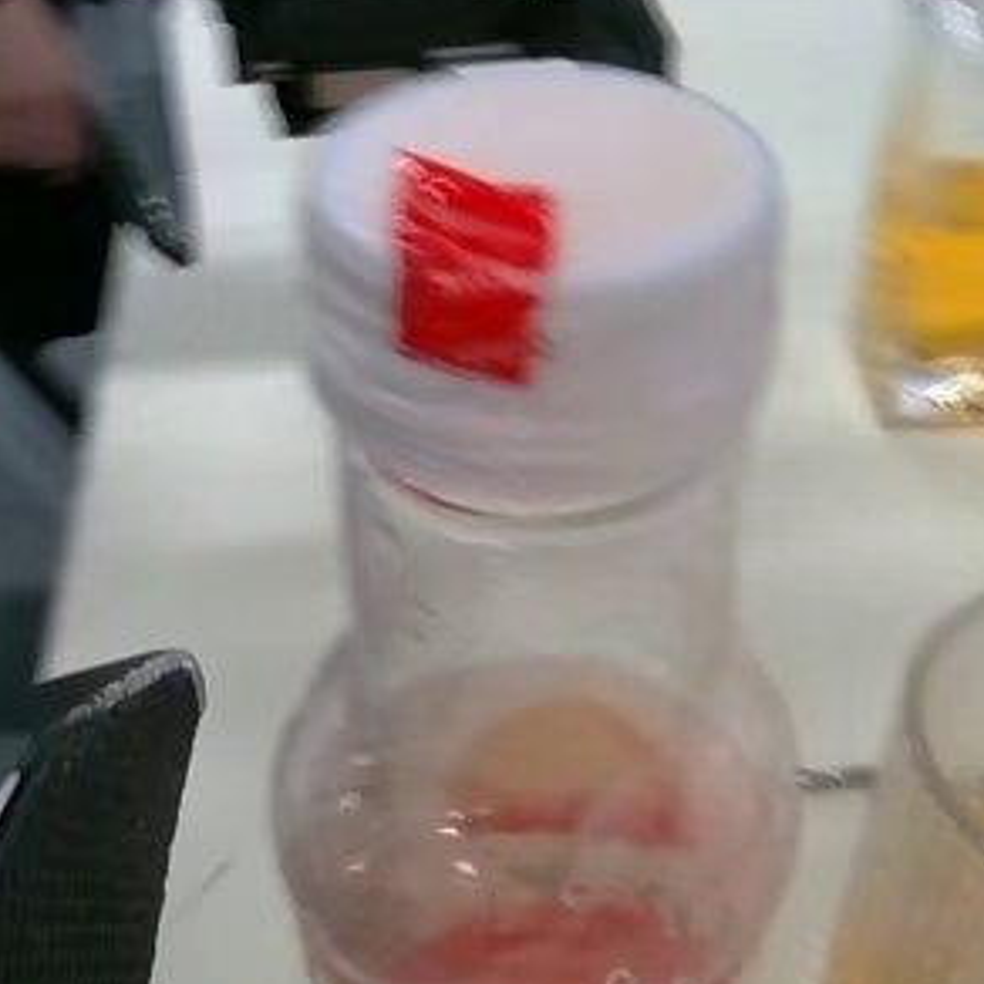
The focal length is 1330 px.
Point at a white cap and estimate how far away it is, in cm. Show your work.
Pixel: (655, 328)
Edge pixels: (308, 286), (776, 286)
Span in the image = 776 − 308 = 468 px
True span ≈ 3.5 cm
Depth = focal length × true span ÷ span in the image = 1330 × 3.5 ÷ 468 = 9.9 cm
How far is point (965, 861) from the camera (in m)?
0.186
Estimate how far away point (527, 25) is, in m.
0.269
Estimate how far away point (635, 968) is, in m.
0.147
